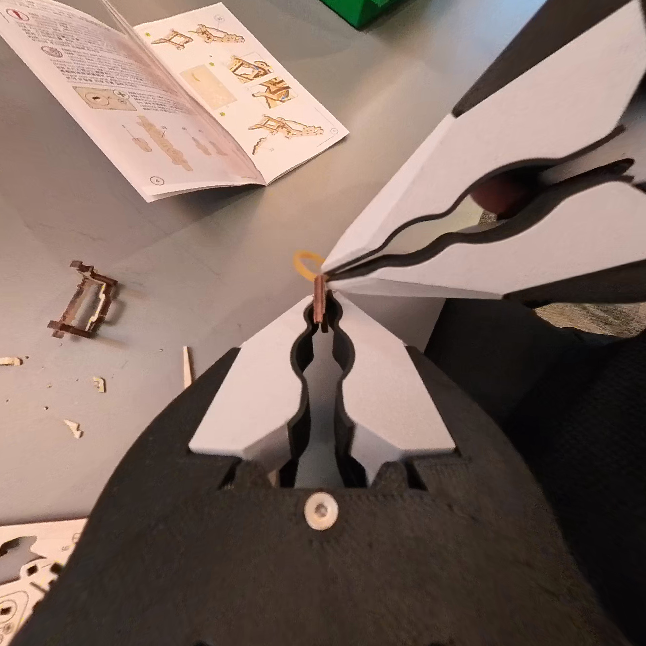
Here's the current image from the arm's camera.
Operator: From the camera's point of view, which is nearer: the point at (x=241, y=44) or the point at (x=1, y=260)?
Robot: The point at (x=1, y=260).
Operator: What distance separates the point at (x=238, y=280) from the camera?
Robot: 0.178 meters.
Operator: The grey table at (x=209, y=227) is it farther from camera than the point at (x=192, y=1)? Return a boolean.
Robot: False
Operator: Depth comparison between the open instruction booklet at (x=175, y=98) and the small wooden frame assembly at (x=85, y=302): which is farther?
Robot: The open instruction booklet.
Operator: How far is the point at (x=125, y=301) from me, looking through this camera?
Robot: 0.162 meters.
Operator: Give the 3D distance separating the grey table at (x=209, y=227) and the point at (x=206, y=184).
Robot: 0.030 meters.
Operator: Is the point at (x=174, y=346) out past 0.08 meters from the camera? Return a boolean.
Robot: True
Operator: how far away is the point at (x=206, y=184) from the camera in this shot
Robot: 0.160 meters.
